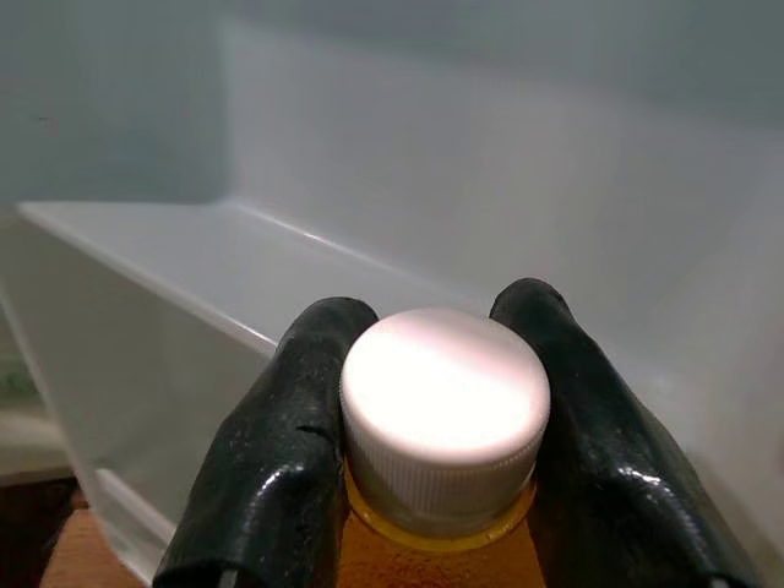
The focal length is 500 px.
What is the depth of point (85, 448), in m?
0.347
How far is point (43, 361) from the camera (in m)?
0.303
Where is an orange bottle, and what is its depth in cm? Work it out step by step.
Location: (441, 491)
Edges: (348, 447), (537, 450)
Size in pixels = sqrt((537 - 348)^2 + (450 - 447)^2) = 189 px
Real size ≈ 2.4 cm
Distance = focal length * real size / size in pixels = 500 * 2.4 / 189 = 6.3 cm
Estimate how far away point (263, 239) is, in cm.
21.8
